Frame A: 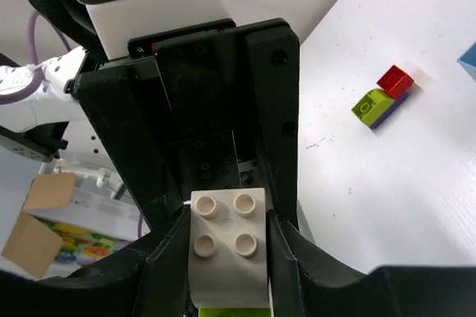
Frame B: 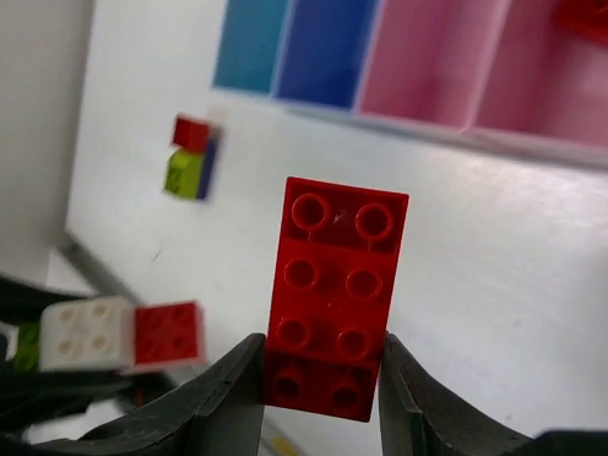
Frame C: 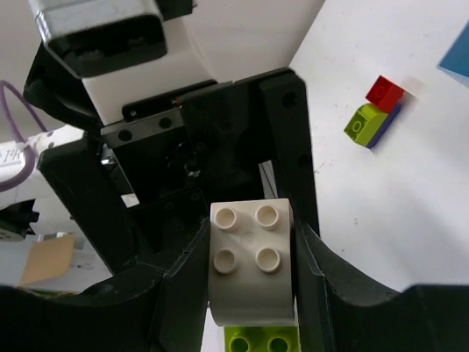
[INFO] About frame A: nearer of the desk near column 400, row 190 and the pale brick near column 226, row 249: The pale brick.
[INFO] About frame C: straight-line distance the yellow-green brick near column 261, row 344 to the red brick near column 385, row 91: 338 millimetres.
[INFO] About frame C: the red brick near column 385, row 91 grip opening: 37 millimetres.
